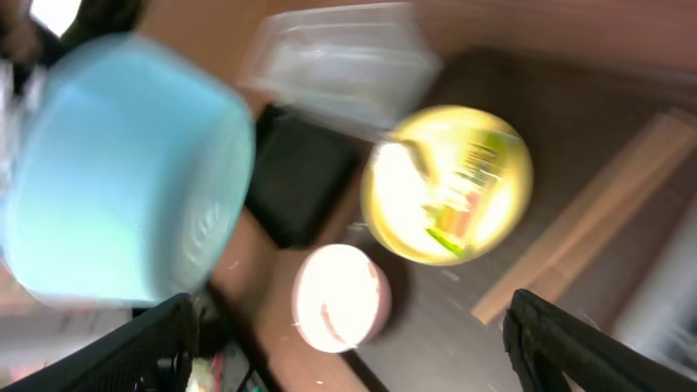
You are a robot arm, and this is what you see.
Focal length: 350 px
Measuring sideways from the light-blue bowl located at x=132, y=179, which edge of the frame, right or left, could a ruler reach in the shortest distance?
left
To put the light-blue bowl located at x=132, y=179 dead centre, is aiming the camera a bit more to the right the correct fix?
no
